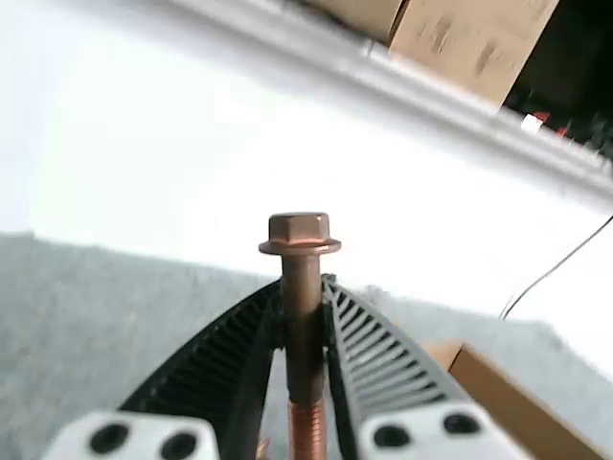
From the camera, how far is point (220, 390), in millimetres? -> 90 mm.
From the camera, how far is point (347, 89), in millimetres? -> 454 mm.
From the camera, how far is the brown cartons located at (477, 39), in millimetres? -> 464 mm.
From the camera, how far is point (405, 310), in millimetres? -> 611 mm.
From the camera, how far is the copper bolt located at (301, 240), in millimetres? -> 115 mm.
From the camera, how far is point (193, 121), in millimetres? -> 408 mm.
